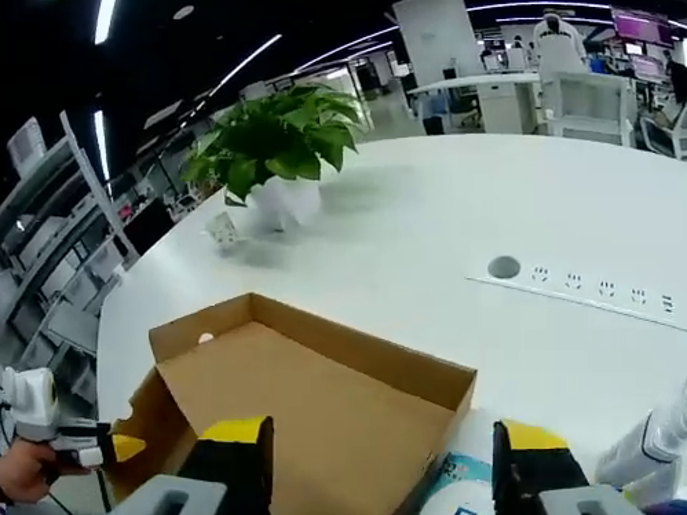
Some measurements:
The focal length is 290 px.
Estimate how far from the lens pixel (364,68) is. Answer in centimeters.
498.0

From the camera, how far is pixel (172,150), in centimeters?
504.8

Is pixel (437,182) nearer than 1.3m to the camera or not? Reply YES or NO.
YES.

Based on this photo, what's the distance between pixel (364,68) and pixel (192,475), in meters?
6.294

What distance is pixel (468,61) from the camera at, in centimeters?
368.3

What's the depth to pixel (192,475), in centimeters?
5.9

